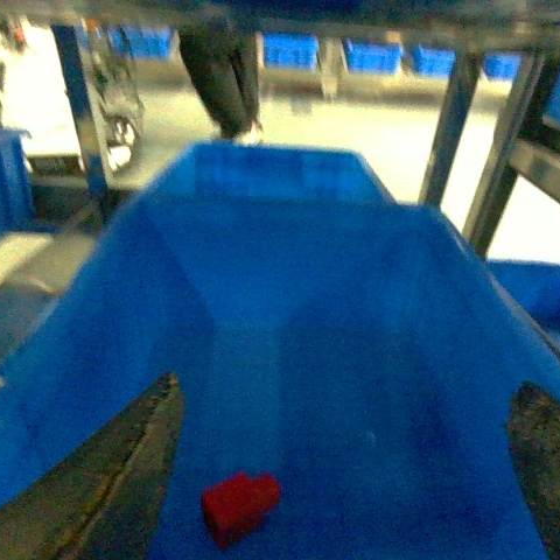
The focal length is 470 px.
<question>the single red block @ column 239, row 505 how wide
[centimetres] No need to be exact. Answer in a sentence.</question>
<answer>The breadth of the single red block @ column 239, row 505 is about 6 cm.</answer>
<question>Guess how far the single red block @ column 239, row 505 is from the lens. [centimetres] No need to be exact. Answer in a sentence.</question>
<answer>The single red block @ column 239, row 505 lies at roughly 33 cm from the camera.</answer>
